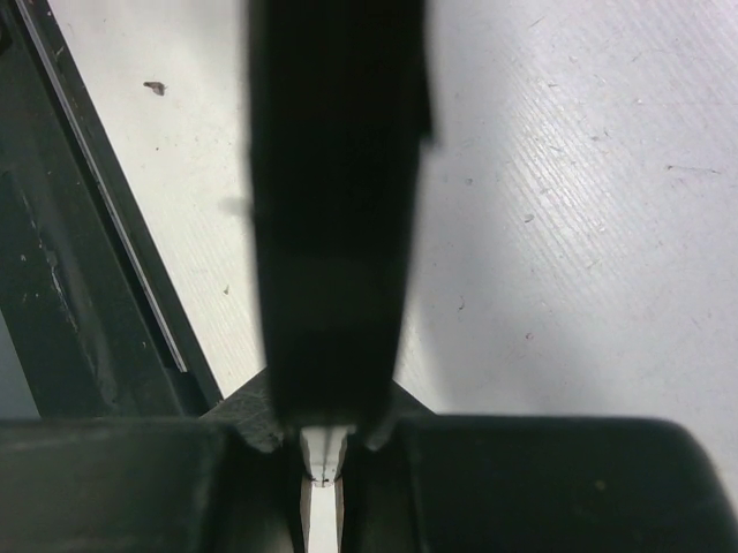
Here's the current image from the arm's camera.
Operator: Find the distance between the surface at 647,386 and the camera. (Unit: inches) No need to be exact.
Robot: 10
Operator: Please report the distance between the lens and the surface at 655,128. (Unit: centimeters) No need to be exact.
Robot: 25
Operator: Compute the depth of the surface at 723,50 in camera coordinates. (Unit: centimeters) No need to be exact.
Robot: 25
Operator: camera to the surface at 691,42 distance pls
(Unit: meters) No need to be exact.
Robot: 0.25
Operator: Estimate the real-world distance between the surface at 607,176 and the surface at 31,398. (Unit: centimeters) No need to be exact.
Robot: 44
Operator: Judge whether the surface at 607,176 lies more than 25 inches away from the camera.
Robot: no
